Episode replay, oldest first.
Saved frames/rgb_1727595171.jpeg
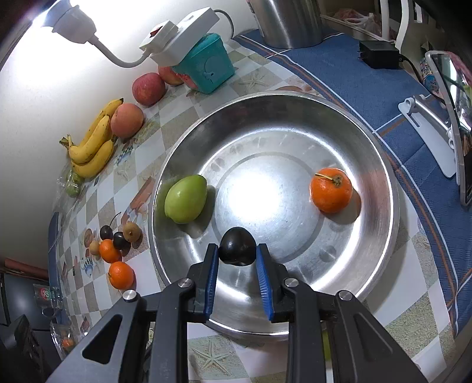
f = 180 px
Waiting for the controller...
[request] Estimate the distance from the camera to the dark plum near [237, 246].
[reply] 4.7 in
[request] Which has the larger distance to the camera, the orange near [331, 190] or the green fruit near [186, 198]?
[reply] the green fruit
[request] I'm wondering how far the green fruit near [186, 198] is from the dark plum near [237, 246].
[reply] 3.1 in
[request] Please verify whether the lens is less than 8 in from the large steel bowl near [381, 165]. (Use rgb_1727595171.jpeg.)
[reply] yes
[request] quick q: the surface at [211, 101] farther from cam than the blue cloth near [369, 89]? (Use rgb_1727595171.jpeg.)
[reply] yes
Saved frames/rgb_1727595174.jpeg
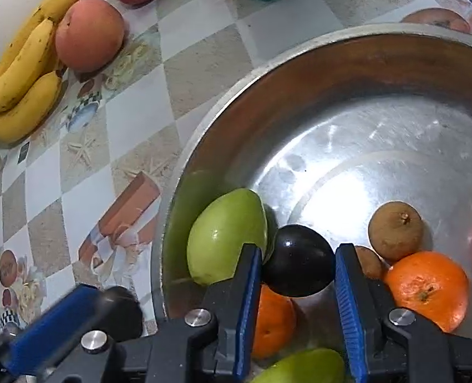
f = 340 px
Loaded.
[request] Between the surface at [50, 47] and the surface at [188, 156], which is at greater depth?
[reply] the surface at [50, 47]
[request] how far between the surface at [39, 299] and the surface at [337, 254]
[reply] 11.3 in
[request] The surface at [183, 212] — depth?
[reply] 7.3 in
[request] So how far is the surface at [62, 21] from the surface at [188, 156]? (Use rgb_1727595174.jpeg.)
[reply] 9.0 in
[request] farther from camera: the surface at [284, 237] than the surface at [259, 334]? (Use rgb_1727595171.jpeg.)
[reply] yes
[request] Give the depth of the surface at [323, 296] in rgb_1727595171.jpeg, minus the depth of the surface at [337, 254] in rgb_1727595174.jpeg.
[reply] -1.9 in
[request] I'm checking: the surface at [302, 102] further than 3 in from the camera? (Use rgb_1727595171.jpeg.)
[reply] yes
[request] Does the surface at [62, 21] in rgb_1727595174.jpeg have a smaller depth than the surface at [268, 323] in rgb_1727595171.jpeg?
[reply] no
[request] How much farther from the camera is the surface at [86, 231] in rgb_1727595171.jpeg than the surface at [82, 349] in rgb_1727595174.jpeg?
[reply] 8.9 in
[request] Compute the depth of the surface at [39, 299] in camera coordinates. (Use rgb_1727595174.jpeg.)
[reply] 10.8 in
